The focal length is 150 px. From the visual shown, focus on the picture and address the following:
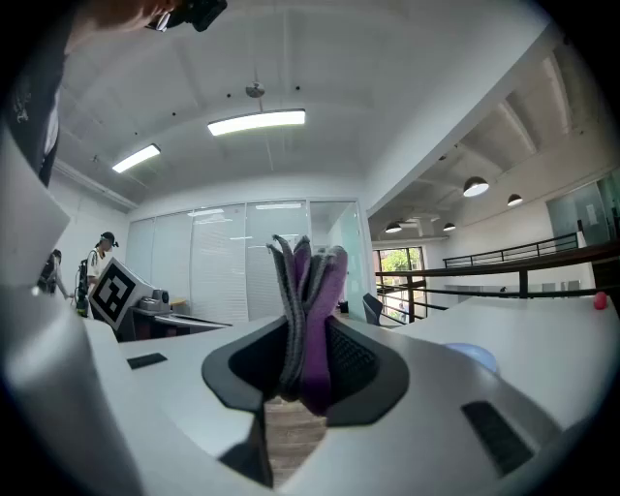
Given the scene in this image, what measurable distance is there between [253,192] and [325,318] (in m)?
2.942

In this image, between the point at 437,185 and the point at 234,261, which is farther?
the point at 437,185

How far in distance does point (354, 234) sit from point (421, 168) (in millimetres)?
1720

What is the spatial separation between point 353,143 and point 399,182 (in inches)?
70.38

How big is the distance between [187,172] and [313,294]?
4173 millimetres

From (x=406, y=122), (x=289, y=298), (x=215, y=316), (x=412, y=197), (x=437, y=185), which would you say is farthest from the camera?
(x=412, y=197)

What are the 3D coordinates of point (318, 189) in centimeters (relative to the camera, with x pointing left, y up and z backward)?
(-14.9, 107.4, -271.2)

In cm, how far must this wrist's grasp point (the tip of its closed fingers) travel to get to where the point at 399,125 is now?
254.1

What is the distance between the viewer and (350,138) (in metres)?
2.693

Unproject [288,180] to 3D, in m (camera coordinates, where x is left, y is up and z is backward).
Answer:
(0.435, 1.258, -2.701)

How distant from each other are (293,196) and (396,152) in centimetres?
186.4

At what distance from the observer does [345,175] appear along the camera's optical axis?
2814 mm

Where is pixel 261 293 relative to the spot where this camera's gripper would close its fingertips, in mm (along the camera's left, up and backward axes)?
(809, -741, -2175)

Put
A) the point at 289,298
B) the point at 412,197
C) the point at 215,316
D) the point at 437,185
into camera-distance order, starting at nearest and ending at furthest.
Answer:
the point at 289,298, the point at 215,316, the point at 437,185, the point at 412,197

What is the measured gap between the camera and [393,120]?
1.582 meters

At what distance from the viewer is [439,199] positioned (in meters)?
4.688

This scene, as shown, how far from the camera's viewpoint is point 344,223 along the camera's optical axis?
10.331 feet

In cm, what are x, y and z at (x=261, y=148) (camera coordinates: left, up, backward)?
(109.0, 212.7, -279.6)

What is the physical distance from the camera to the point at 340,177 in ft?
9.174

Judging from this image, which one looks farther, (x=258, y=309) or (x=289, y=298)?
(x=258, y=309)

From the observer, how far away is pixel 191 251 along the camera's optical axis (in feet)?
7.438

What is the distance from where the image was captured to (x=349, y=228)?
3015mm

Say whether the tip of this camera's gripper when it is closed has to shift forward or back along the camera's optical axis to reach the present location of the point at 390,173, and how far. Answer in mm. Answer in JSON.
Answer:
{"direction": "forward", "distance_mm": 1818}

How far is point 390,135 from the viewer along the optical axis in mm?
1737

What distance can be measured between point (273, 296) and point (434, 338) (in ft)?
7.258

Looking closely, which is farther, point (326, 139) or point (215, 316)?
point (326, 139)

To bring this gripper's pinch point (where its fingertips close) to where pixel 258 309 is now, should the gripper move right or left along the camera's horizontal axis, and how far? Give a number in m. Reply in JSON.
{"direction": "left", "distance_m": 0.855}
